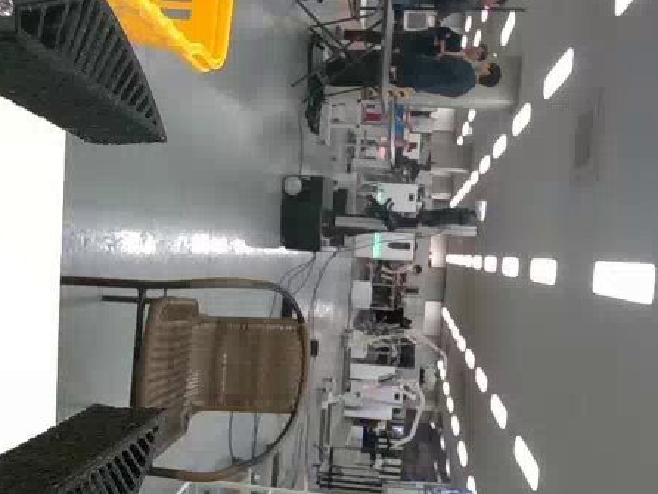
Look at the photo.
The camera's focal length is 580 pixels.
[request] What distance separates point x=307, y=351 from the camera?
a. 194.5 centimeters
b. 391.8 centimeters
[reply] a.
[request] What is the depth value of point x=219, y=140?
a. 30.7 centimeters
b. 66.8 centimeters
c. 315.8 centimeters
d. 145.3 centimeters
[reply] c.
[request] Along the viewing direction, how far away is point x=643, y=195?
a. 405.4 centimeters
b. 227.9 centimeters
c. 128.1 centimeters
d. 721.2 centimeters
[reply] a.
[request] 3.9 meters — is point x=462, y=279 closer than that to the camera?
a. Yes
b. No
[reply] b.
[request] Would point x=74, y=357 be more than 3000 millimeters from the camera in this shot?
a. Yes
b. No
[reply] b.
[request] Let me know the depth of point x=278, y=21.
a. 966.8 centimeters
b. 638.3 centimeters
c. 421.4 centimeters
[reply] c.
